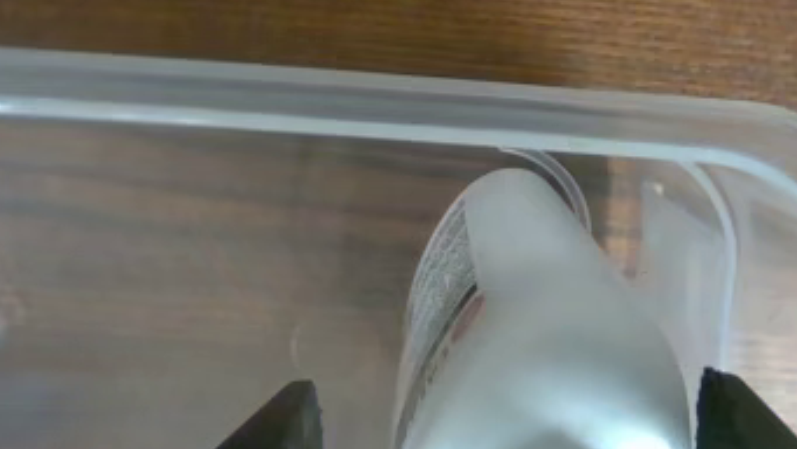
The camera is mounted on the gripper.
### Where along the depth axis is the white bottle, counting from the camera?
7.7 cm

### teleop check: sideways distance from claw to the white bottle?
right: 0.7 cm

